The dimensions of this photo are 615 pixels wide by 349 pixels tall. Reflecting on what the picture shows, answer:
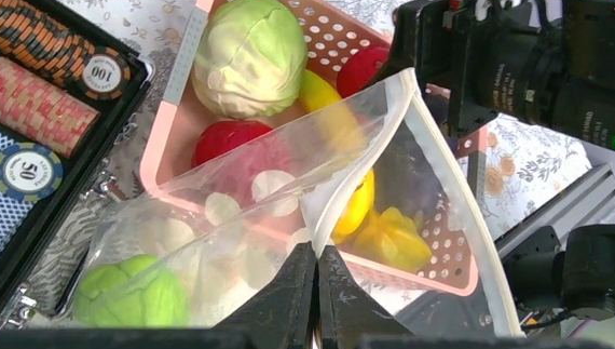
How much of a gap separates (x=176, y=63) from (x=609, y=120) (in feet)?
0.872

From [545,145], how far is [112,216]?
1.898 ft

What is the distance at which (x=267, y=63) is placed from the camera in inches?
13.43

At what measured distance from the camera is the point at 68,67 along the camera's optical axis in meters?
0.328

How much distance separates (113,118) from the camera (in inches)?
13.08

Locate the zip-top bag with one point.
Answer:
(382, 150)

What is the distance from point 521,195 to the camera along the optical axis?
1.952 ft

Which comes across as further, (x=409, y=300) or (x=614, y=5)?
(x=409, y=300)

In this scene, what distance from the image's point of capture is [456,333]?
48.0 cm

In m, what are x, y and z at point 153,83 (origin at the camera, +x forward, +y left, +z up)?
(0.396, 0.129, 0.075)

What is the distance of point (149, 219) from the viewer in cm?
29.4

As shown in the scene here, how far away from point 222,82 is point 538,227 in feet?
1.494

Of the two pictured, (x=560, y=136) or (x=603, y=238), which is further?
(x=560, y=136)

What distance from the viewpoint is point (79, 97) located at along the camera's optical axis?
351mm

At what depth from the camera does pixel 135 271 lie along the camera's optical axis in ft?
0.897

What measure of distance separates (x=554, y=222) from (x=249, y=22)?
1.617ft

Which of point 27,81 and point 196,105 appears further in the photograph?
point 196,105

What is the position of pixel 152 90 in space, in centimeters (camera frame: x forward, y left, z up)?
(39.4, 12.9, 7.0)
